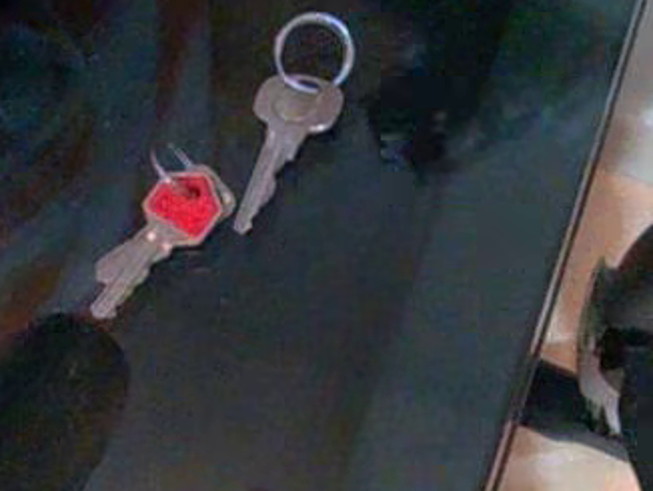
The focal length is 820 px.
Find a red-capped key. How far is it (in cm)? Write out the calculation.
Location: (189, 201)
Edge pixels: (105, 283), (215, 172)
Apparent size = sqrt((215 - 105)^2 + (283 - 172)^2) = 156 px
Physical size ≈ 4.8 cm
Distance = focal length * physical size / apparent size = 820 * 4.8 / 156 = 25.2 cm
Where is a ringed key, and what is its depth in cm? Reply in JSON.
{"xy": [291, 111], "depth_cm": 25.7}
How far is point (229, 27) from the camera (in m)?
0.27
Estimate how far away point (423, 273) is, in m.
0.25
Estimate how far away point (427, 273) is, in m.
0.25
